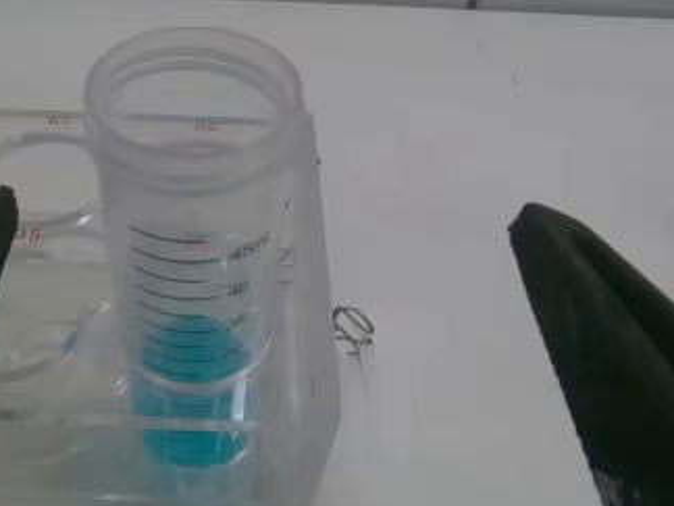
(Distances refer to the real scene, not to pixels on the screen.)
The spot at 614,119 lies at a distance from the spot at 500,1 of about 88 mm.
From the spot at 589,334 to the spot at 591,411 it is 11 mm.
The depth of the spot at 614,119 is 311 mm.
